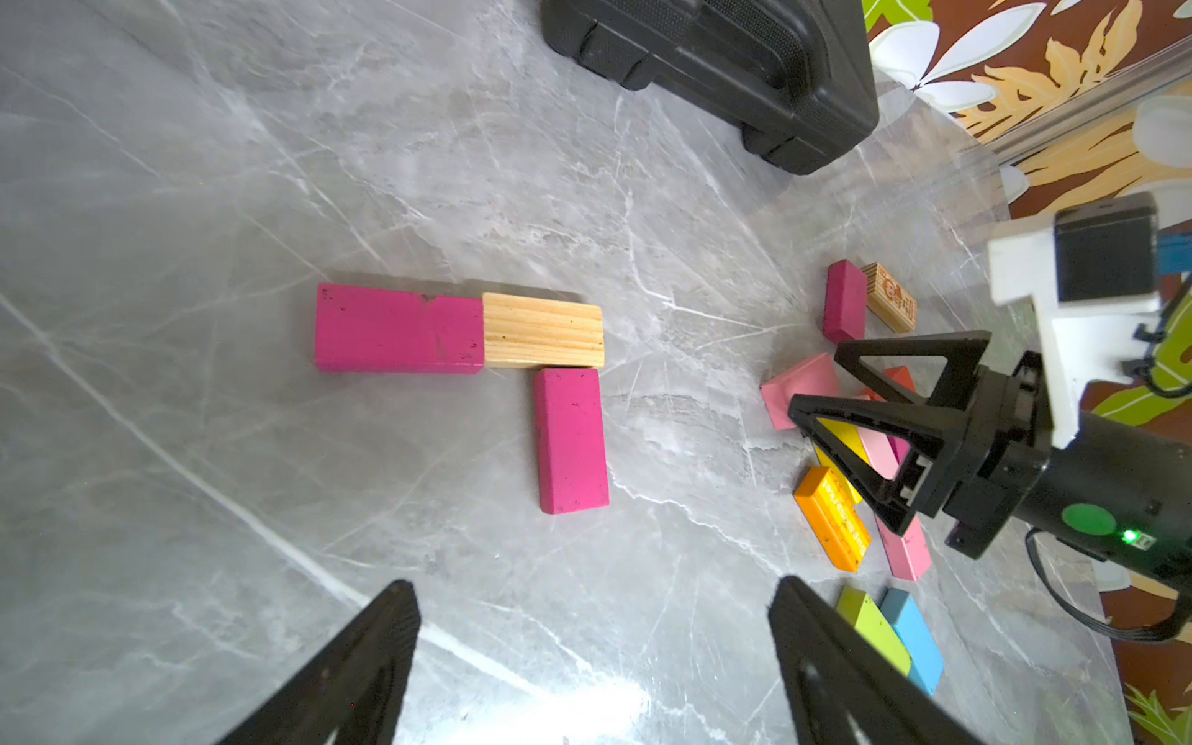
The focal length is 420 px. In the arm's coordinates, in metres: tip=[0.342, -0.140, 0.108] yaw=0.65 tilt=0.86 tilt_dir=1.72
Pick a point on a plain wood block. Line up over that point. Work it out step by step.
Plain wood block: at (540, 332)
Going straight down, the gripper lands at: (483, 551)
Gap right in the picture ≈ 0.015 m
Gap up in the picture ≈ 0.088 m
Picture right, in the arm's axes = (cos(yaw), sin(yaw)) = (cos(0.65), sin(0.65)) = (0.796, 0.605)
Picture up, in the arm's axes = (-sin(yaw), cos(yaw)) = (-0.605, 0.796)
Move = gap right × picture right + gap up × picture up = 0.015 × (0.796, 0.605) + 0.088 × (-0.605, 0.796) = (-0.041, 0.079) m
Target = tip + move = (0.342, -0.140) + (-0.041, 0.079) = (0.301, -0.061) m
Length of the move = √((-0.041)² + 0.079²) = 0.089 m
Lined up to begin with (within 0.02 m)? 0.089 ≥ 0.02, so no
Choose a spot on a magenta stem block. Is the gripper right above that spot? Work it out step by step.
Magenta stem block: at (846, 277)
Going straight down, the gripper lands at: (483, 551)
Gap right in the picture ≈ 0.262 m
Gap up in the picture ≈ 0.169 m
Picture right, in the arm's axes = (cos(yaw), sin(yaw)) = (cos(0.65), sin(0.65)) = (0.796, 0.605)
Picture up, in the arm's axes = (-sin(yaw), cos(yaw)) = (-0.605, 0.796)
Move = gap right × picture right + gap up × picture up = 0.262 × (0.796, 0.605) + 0.169 × (-0.605, 0.796) = (0.106, 0.293) m
Target = tip + move = (0.342, -0.140) + (0.106, 0.293) = (0.448, 0.153) m
Length of the move = √(0.106² + 0.293²) = 0.312 m
Lined up (within 0.02 m)? 0.312 ≥ 0.02, so no
